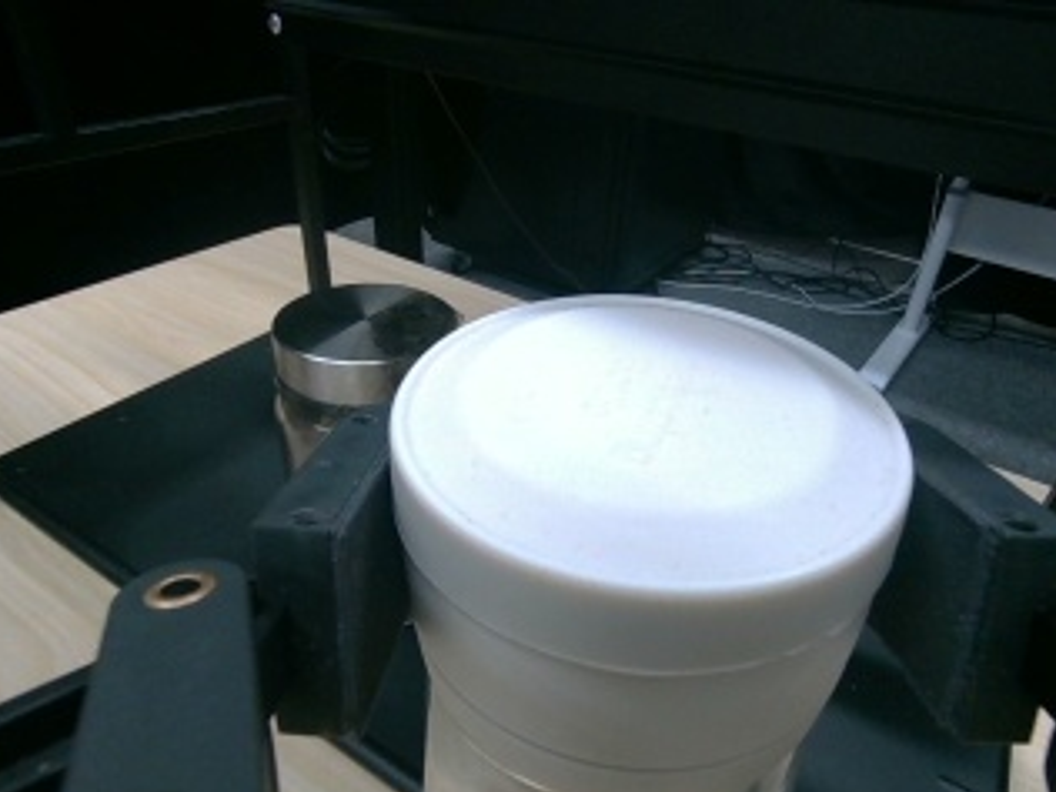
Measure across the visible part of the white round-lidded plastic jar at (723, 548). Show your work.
Actual size ≈ 4.9 cm
Edge pixels: (406, 548), (897, 548)
Size in pixels = 897 − 406 = 491 px
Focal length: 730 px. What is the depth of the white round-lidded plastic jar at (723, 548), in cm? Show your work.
Depth = focal length × actual size ÷ size in pixels = 730 × 4.9 ÷ 491 = 7.3 cm
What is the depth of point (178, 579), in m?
0.068
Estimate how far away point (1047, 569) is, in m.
0.069
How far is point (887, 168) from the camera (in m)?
2.307
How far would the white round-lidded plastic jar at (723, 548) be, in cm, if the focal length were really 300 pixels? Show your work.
Depth = focal length × actual size ÷ size in pixels = 300 × 4.9 ÷ 491 = 3.0 cm
